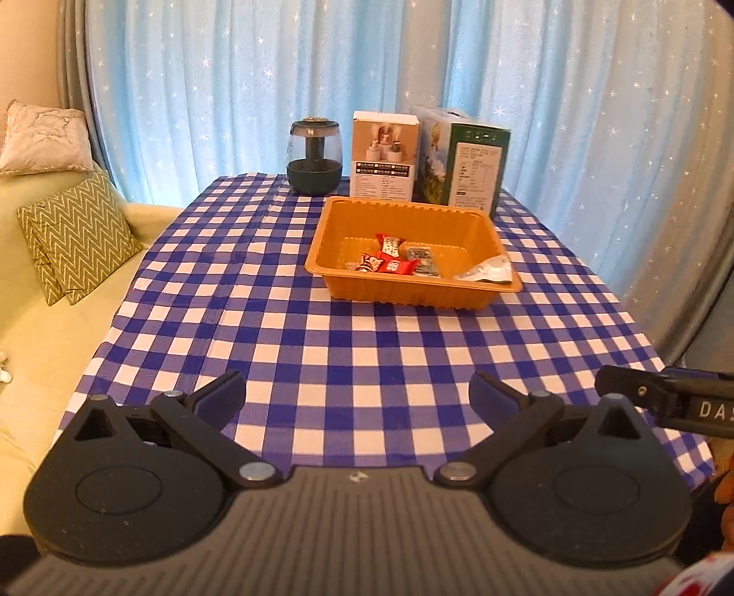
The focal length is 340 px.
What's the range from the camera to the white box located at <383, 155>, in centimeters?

About 65.5 cm.

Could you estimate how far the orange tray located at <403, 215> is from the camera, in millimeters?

The orange tray located at <403, 215> sits about 560 mm away.

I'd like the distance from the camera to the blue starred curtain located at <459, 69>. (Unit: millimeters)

It's roughly 746 mm from the lens.

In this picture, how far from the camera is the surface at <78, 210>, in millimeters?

Roughly 895 mm.

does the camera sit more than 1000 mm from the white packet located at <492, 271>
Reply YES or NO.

NO

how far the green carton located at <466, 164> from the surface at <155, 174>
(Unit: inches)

Best guess: 47.5 in.

